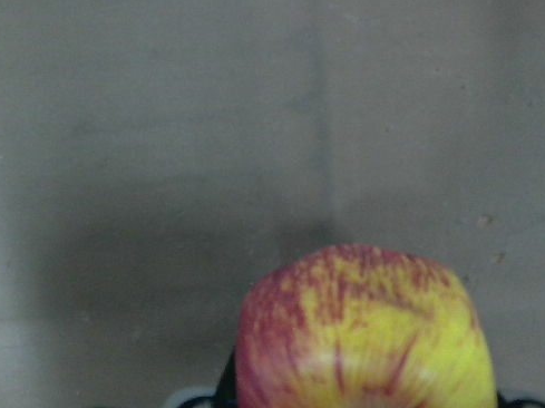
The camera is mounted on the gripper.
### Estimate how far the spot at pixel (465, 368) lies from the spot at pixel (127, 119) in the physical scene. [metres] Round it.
0.12 m

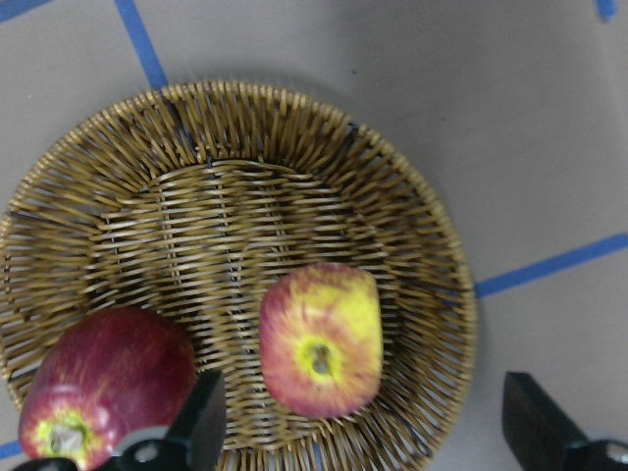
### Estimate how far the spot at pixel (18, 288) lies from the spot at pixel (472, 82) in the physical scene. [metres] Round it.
0.27 m

